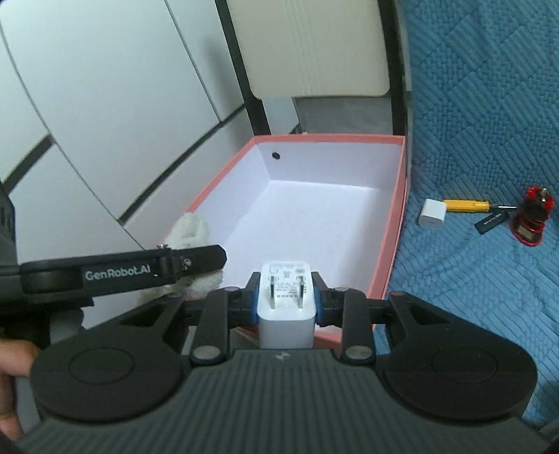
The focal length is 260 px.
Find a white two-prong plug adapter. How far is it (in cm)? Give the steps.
Location: (285, 307)
Endpoints: (257, 305), (315, 304)
Size in the image = sqrt((315 - 257)^2 + (305 - 304)^2) = 58 px
Physical size: about 2.3 cm
Depth = focal length * physical size / size in the image = 260 * 2.3 / 58 = 10.3 cm
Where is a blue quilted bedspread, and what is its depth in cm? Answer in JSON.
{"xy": [489, 262], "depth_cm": 29.7}
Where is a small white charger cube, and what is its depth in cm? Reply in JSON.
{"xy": [432, 214], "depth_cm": 36.7}
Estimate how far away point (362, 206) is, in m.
0.46
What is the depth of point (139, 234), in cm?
50.0
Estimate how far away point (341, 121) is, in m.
1.56
